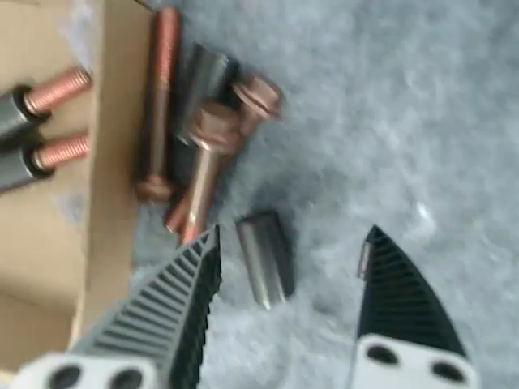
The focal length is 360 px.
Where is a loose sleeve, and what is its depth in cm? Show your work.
Position in the image: (266, 259)
Endpoints: (256, 212), (280, 301)
Apparent size = √((280 − 256)² + (301 − 212)²) = 92 px
Physical size ≈ 3.9 cm
Depth = focal length × physical size / apparent size = 360 × 3.9 / 92 = 15.3 cm
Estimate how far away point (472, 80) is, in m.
0.127
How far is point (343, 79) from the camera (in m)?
0.137
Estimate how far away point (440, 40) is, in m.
0.127
